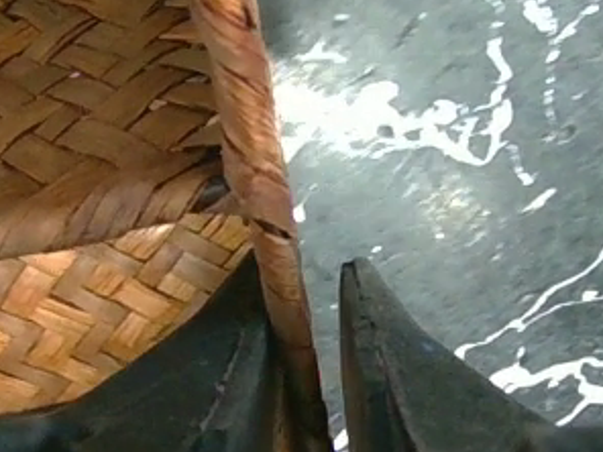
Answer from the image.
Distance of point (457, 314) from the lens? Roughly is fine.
223 mm.
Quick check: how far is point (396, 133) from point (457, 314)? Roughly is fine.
59 mm.
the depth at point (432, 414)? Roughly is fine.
81 mm.
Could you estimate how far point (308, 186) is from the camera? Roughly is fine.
191 mm.
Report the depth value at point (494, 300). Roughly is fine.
221 mm.
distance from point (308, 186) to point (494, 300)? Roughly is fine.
62 mm.
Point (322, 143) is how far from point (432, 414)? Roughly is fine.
110 mm.
